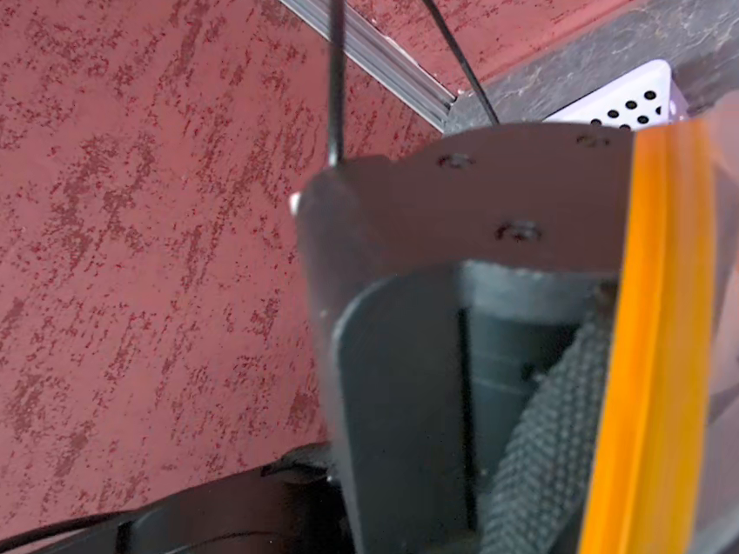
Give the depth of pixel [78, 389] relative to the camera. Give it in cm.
about 58.7 centimeters
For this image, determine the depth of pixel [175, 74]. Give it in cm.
about 66.7 centimeters
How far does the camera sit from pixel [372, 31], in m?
about 0.764 meters
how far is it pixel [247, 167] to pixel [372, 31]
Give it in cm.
about 22.8 centimeters
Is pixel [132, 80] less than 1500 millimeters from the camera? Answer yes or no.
yes
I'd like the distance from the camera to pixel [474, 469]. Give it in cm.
about 9.2 centimeters
